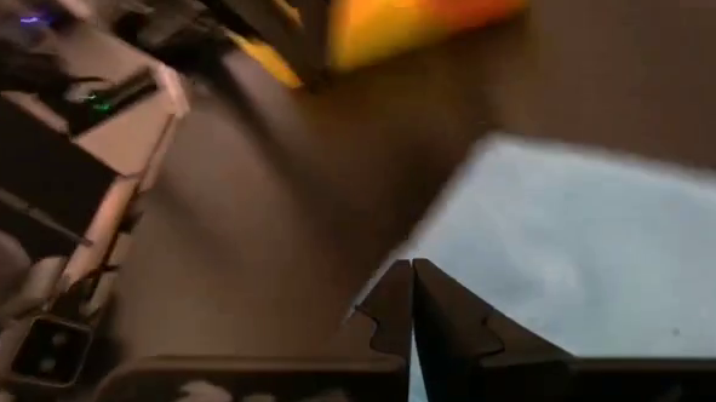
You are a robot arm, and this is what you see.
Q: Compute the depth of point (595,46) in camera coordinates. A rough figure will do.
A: 24 centimetres
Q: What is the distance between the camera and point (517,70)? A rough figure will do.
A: 26 centimetres
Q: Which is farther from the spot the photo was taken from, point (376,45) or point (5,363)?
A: Point (376,45)
